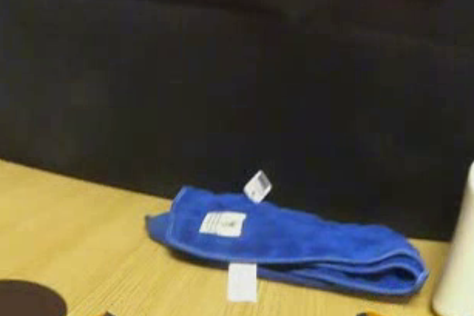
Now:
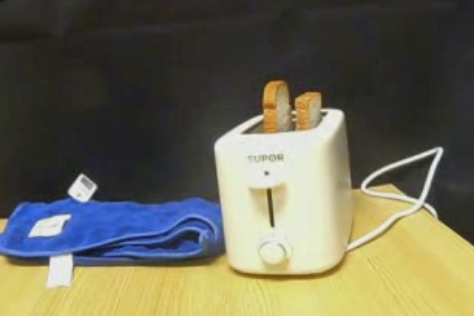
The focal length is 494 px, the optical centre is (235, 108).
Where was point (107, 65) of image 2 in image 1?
[337, 64]
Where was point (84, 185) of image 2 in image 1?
[260, 183]
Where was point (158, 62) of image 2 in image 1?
[393, 75]
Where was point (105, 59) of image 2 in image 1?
[337, 57]
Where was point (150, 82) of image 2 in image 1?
[377, 94]
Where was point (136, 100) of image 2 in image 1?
[355, 109]
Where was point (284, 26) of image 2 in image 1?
out of view
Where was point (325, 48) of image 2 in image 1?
out of view
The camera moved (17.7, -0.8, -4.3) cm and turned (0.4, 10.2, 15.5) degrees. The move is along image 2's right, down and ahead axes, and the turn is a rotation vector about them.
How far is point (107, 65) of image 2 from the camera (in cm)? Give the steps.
In image 1: (337, 64)
Lens distortion: too large to triangulate
Estimated depth ≈ 67.0 cm
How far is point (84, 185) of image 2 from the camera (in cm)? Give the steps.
In image 1: (260, 183)
Lens distortion: too large to triangulate
Estimated depth ≈ 71.5 cm
